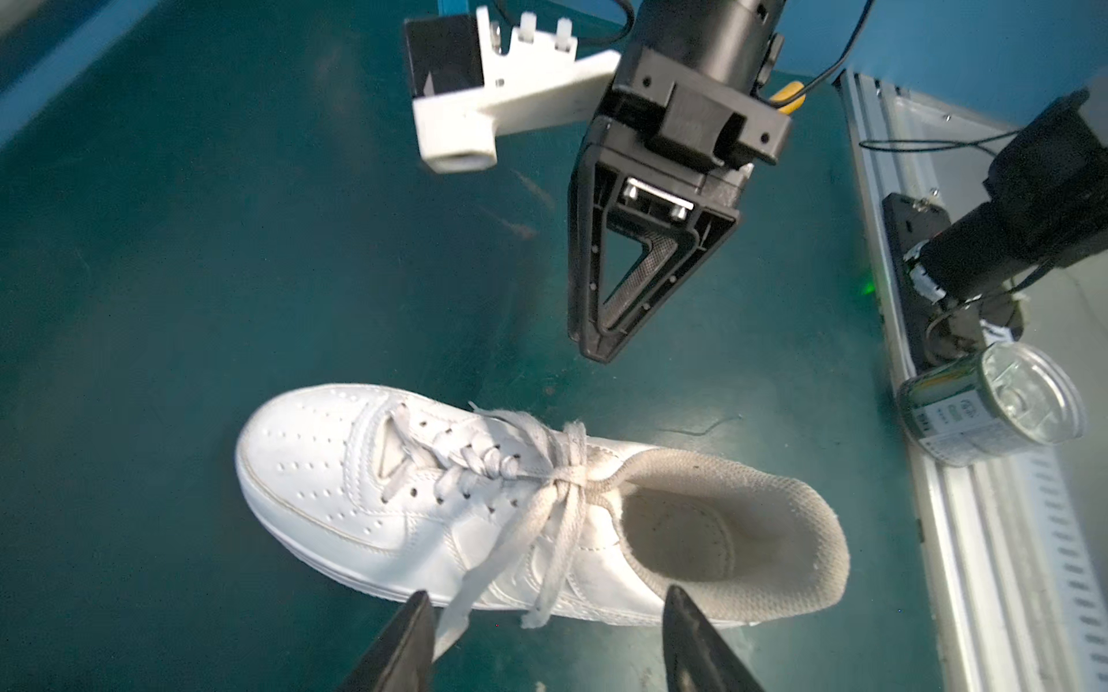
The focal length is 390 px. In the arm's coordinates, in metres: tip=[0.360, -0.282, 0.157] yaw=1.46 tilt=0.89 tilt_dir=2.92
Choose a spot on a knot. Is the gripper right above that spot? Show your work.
Knot: at (566, 476)
Where the gripper would land: (517, 574)
Gap right in the picture ≈ 0.018 m
Gap up in the picture ≈ 0.036 m
Picture right, in the arm's axes = (cos(yaw), sin(yaw)) = (cos(1.46), sin(1.46)) = (0.111, 0.994)
Picture up, in the arm's axes = (-sin(yaw), cos(yaw)) = (-0.994, 0.111)
Move = gap right * picture right + gap up * picture up = 0.018 * (0.111, 0.994) + 0.036 * (-0.994, 0.111) = (-0.034, 0.022) m
Goal = tip + move = (0.360, -0.282) + (-0.034, 0.022) = (0.326, -0.260) m
Length of the move = sqrt((-0.034)^2 + 0.022^2) = 0.040 m
Lined up (within 0.02 m)? 0.040 >= 0.02, so no
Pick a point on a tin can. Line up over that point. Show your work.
Tin can: at (995, 408)
Where the gripper would land: (517, 574)
Gap right in the picture ≈ 0.328 m
Gap up in the picture ≈ 0.090 m
Picture right, in the arm's axes = (cos(yaw), sin(yaw)) = (cos(1.46), sin(1.46)) = (0.111, 0.994)
Picture up, in the arm's axes = (-sin(yaw), cos(yaw)) = (-0.994, 0.111)
Move = gap right * picture right + gap up * picture up = 0.328 * (0.111, 0.994) + 0.090 * (-0.994, 0.111) = (-0.053, 0.336) m
Goal = tip + move = (0.360, -0.282) + (-0.053, 0.336) = (0.307, 0.054) m
Length of the move = sqrt((-0.053)^2 + 0.336^2) = 0.340 m
Lined up before the move (within 0.02 m)? 0.340 >= 0.02, so no
